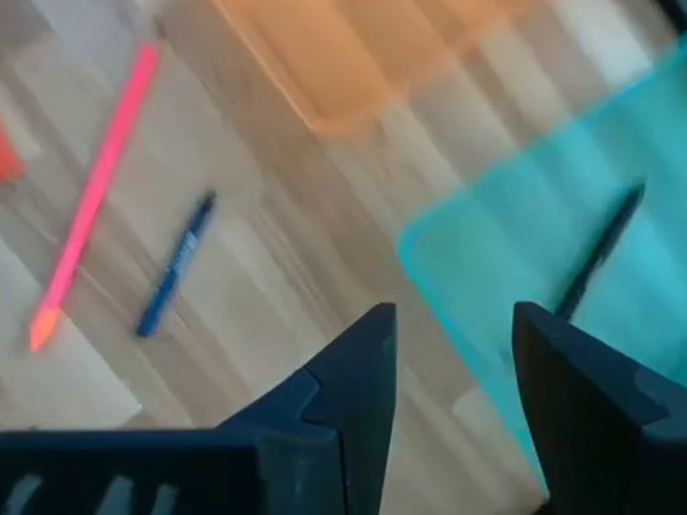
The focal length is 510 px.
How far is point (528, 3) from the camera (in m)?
0.328
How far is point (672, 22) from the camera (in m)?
0.347
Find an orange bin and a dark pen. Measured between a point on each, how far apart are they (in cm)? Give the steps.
Orange bin: pixel (350, 22), depth ~ 30.6 cm
Dark pen: pixel (188, 244), depth ~ 28.3 cm
Gap in the image plane ~ 16.1 cm
Depth gap = 30.6 - 28.3 = 2.3 cm
Total distance = sqrt(gap in the image plane**2 + depth gap**2) = sqrt(16.1**2 + 2.3**2) = 16.3 cm
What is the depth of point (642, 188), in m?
0.337
